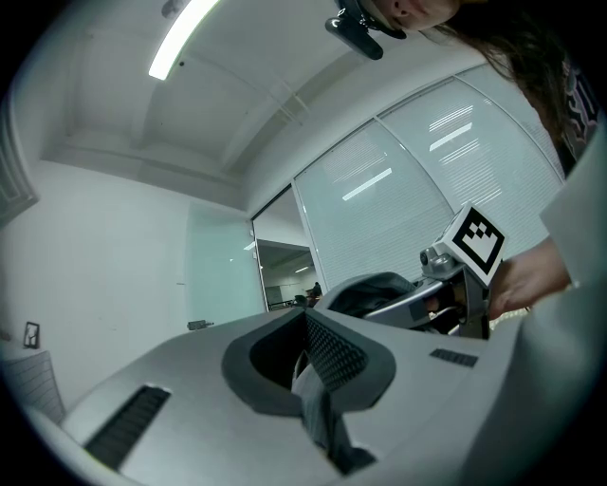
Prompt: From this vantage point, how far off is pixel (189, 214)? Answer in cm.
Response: Close to 136.8 centimeters.

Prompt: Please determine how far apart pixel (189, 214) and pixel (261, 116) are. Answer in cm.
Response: ~157.5 centimeters

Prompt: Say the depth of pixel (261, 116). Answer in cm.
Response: The camera is 153.9 centimeters from pixel (261, 116).

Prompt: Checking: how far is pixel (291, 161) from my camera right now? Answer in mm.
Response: Close to 1638 millimeters.

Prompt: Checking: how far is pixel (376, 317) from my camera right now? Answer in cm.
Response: I'd estimate 13.1 centimeters.

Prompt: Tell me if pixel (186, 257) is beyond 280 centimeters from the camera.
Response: No.

